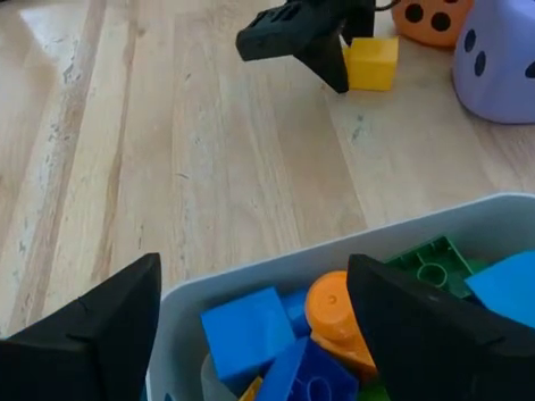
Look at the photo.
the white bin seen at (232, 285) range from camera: 174 mm
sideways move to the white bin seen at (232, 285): 6 mm left
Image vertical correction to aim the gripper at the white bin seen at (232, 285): down
